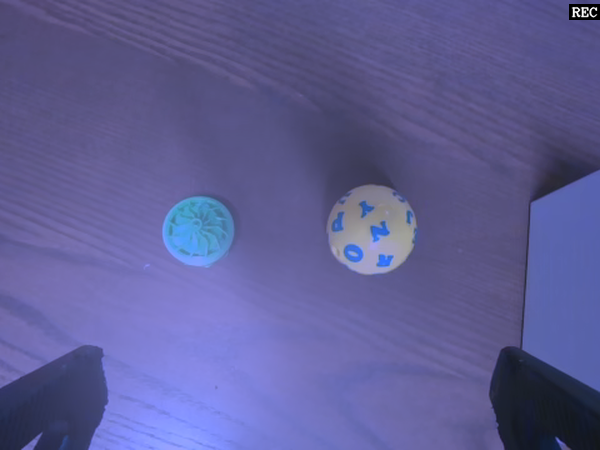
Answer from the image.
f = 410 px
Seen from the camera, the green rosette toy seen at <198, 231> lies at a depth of 29.2 cm.
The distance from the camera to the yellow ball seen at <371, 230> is 27.0 cm.
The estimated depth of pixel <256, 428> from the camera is 29.0 cm.
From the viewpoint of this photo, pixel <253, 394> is 29.5 cm away.
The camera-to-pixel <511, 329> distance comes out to 33.0 cm.
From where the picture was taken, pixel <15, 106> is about 32.9 cm away.
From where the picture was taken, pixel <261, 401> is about 29.5 cm away.
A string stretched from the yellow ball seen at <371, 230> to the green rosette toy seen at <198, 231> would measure 12.3 cm.
